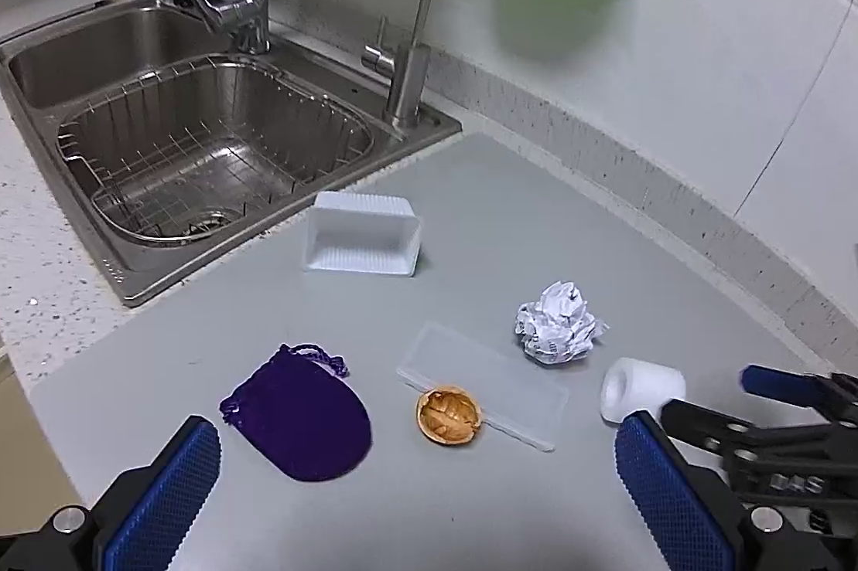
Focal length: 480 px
A crop window is centered on the purple pouch. To re-center it on the white paper roll, which way should it slide, right or left?
[A] right
[B] left
A
If a crop mistakenly cut the white paper roll out of the photo, which half was kept, right or left?
[A] right
[B] left
B
If this image loads line by line from the top down, which of the crumpled paper ball or the purple pouch appears on screen first?
[A] the crumpled paper ball
[B] the purple pouch
A
Which direction, left or right, in the image should the purple pouch be carried to place it onto the brown nut shell?
[A] left
[B] right
B
